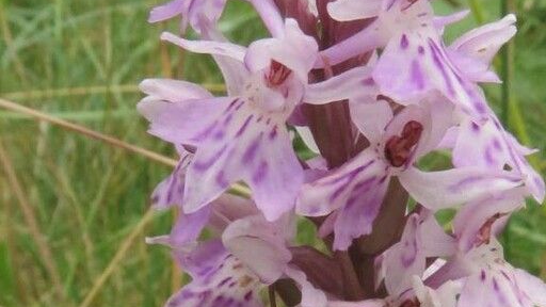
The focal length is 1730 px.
the individual orchid floret at (x=239, y=122) est. width - 15 mm
depth of the individual orchid floret at (x=239, y=122) - 122 mm
range to the dark red flower center at (x=403, y=144) - 123 mm
d(the individual orchid floret at (x=239, y=122), the dark red flower center at (x=403, y=144)) - 12 mm
